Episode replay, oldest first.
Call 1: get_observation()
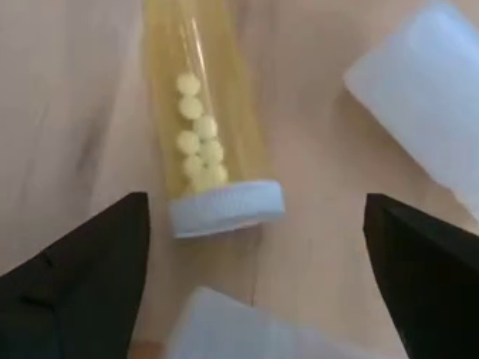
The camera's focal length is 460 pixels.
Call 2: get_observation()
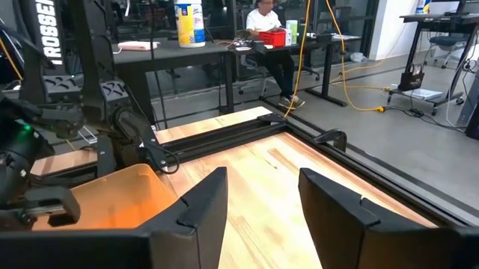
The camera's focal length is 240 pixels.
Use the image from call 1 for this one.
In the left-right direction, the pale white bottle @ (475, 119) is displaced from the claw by 1.9 in to the right.
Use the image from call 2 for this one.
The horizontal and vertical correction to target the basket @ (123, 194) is 8.2 in to the left and 6.9 in down.
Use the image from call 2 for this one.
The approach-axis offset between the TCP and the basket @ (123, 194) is 9.4 in.
